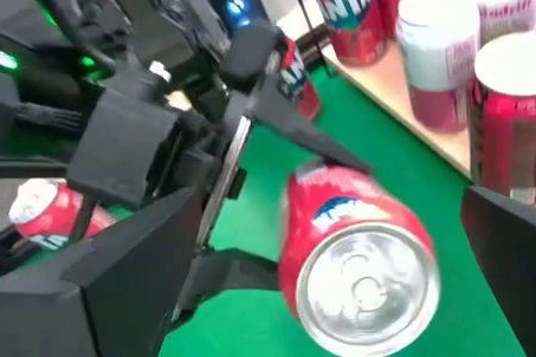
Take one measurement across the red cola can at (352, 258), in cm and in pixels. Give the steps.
Physical span ≈ 5.9 cm
Endpoints: (281, 258), (436, 258)
Span in pixels = 436 - 281 = 155 px
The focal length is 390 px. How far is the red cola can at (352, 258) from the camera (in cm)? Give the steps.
Depth = focal length × physical span / span in pixels = 390 × 5.9 / 155 = 14.8 cm
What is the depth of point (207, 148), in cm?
21.4
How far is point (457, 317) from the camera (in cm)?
30.2
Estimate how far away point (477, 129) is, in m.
0.256
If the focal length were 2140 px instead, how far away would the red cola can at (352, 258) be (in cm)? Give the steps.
Depth = focal length × physical span / span in pixels = 2140 × 5.9 / 155 = 81.5 cm
